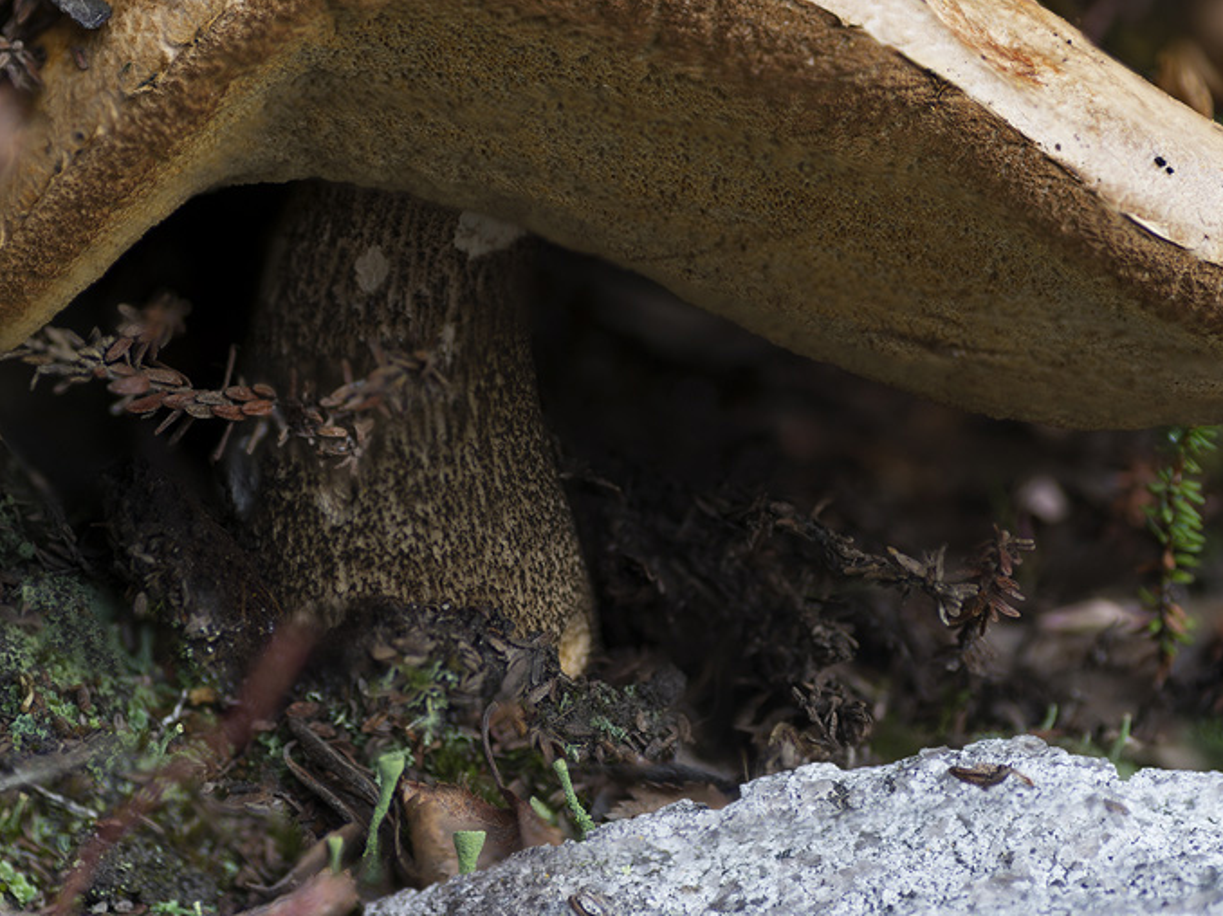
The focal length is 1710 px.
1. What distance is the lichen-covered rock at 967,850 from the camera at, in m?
0.125
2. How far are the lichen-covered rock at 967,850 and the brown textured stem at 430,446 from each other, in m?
0.068
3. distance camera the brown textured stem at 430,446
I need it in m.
0.168
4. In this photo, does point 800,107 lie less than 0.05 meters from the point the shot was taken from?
no
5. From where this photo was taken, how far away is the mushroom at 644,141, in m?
0.132
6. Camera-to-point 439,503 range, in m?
0.168
